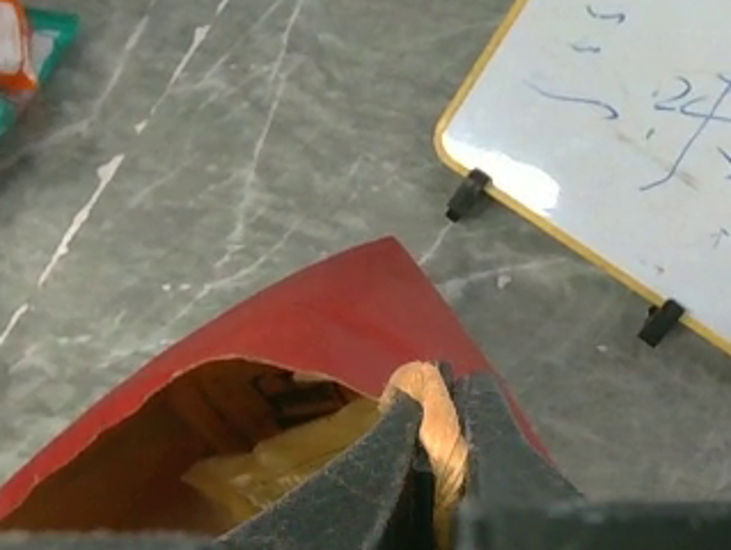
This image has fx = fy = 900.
### Please tell me the depth of the point at (264, 223) as seen from the camera. In cm, please. Leave out the unit.
59.1

### What depth would a depth sensor at the camera report for the point at (365, 452)? In cm, please. Leave out the unit.
10.6

### Camera distance of the point at (418, 129)? In cm, please. Leave out the unit.
62.1

### is the point at (629, 427) closer than 70 cm to the camera
(Y/N)
Y.

### From the camera, how far is the point at (12, 33)? In cm, please. Leave out the unit.
56.3

### how far between the point at (596, 413) and the point at (340, 218)
In cm, please. Leave out the unit.
20.6

### Report the depth value at the point at (596, 413). In cm, please. Leave out the unit.
54.3

